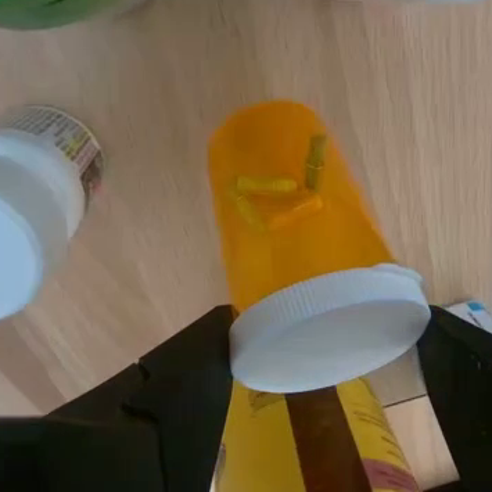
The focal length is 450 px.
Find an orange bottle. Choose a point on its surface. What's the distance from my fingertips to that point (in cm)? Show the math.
Where the fingertips would meet: at (334, 321), depth ≈ 10.9 cm
Orange bottle: at (330, 305), depth ≈ 7.9 cm
Forward = object depth − fingertip depth = 7.9 − 10.9 = -3.0 cm
Right of the fingertips ≈ -0.4 cm
Down from the fingertips ≈ -0.8 cm
Total distance = √(forward² + right² + down²) = √((-3.0)² + (-0.4)² + (-0.8)²) = 3.1 cm
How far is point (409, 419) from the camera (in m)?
0.24
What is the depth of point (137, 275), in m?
0.17
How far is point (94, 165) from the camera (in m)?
0.14
